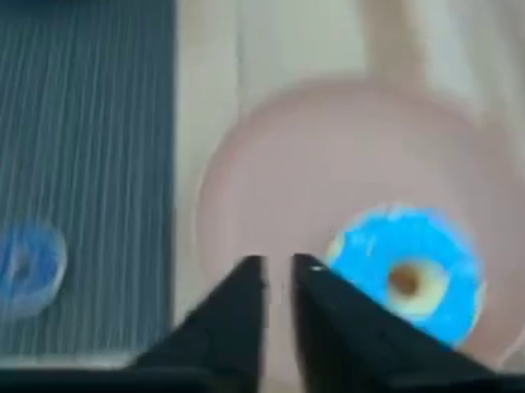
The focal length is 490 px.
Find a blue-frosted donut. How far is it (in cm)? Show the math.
Position in the image: (399, 243)
Edge pixels: (353, 223), (481, 308)
Size in pixels = √((481 − 353)² + (308 − 223)²) = 154 px
Actual size ≈ 7.5 cm
Distance = focal length × actual size / size in pixels = 490 × 7.5 / 154 = 23.9 cm
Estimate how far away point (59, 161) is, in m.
0.33
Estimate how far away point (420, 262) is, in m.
0.25
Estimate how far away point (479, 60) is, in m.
0.35
